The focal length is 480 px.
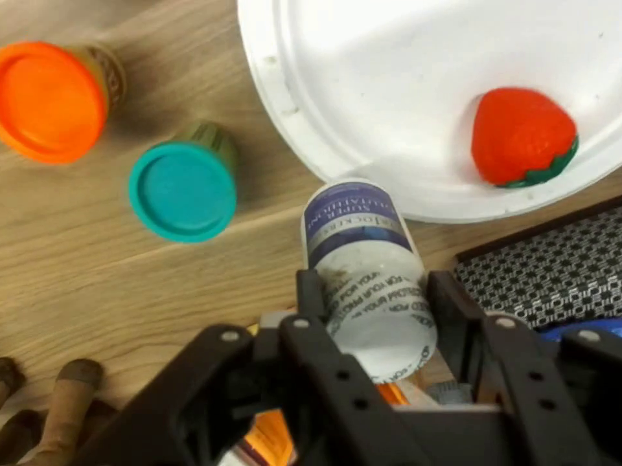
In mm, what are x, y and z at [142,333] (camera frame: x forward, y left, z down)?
(338, 122, 73)

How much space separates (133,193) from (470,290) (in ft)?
0.600

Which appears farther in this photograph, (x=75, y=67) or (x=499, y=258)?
(x=499, y=258)

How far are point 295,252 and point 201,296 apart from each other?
0.244 ft

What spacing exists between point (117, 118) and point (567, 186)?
0.241 metres

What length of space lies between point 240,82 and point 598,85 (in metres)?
0.178

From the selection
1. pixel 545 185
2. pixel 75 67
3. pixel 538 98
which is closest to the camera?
pixel 75 67

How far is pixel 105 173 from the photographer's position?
0.899 ft

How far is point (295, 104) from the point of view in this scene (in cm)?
24.1

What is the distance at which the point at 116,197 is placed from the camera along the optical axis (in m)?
0.282

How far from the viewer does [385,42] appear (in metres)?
0.234

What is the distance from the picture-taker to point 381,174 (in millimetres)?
256

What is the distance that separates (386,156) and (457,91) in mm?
48

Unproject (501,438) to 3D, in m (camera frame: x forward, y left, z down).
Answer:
(0.090, -0.035, 0.038)

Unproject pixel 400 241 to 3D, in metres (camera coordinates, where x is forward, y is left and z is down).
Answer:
(0.176, -0.033, 0.003)

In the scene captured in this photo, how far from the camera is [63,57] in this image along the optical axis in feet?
0.623

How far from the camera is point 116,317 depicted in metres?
0.331

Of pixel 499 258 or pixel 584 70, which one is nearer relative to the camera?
pixel 584 70

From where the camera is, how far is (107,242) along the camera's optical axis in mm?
298

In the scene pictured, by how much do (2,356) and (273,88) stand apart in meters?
0.300

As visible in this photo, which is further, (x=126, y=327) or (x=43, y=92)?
(x=126, y=327)

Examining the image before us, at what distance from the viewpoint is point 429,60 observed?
0.781 ft

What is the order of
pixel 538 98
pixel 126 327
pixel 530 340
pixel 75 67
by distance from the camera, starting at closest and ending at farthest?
pixel 530 340
pixel 75 67
pixel 538 98
pixel 126 327
